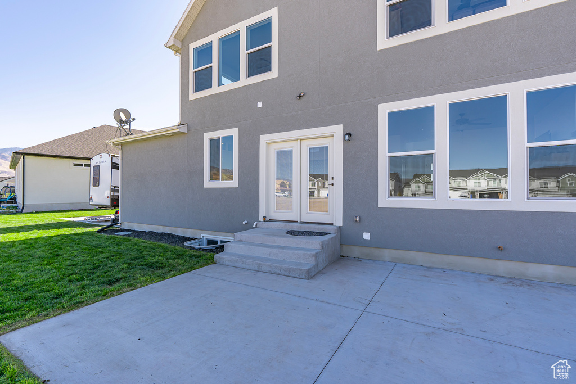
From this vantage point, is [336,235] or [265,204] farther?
[265,204]

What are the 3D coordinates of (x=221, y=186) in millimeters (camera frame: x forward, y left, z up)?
(6992, 1886, 144)

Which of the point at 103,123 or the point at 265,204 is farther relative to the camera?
the point at 103,123

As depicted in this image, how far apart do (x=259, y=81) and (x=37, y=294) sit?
5.88 meters

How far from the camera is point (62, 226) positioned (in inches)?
382

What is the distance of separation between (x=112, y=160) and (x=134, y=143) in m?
3.11

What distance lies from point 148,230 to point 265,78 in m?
6.65

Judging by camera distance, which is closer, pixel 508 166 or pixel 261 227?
pixel 508 166

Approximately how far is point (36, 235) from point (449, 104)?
454 inches

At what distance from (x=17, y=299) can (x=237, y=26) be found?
7267 mm

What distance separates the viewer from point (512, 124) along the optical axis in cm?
397

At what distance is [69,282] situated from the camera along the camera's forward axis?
148 inches

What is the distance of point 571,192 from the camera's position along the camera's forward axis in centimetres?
371

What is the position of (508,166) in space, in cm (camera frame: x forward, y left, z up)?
(400, -360, 41)

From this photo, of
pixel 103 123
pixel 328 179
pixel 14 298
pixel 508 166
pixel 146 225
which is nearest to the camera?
pixel 14 298

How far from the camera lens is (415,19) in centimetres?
471

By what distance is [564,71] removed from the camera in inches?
145

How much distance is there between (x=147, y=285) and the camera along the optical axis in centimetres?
373

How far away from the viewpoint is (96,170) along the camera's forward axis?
11.7m

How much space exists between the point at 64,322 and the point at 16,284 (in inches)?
78.4

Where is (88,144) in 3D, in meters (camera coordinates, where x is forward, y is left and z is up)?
(17.94, 14.59, 3.50)

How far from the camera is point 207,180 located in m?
7.29

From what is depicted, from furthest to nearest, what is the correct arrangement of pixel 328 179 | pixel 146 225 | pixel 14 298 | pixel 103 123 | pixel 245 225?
pixel 103 123 → pixel 146 225 → pixel 245 225 → pixel 328 179 → pixel 14 298
